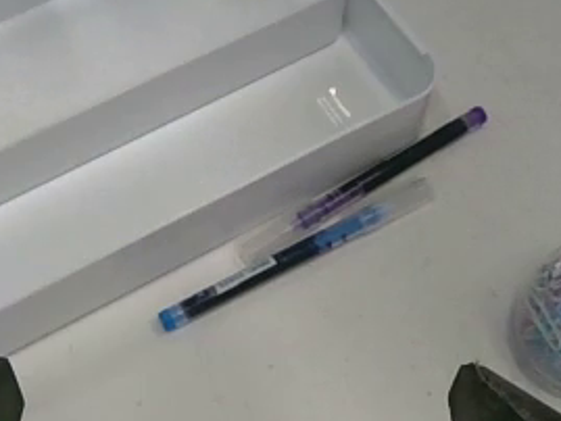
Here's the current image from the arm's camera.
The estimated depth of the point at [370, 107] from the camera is 0.418 m.
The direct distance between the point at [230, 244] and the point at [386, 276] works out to 0.074 m.
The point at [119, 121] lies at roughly 0.389 m from the camera.
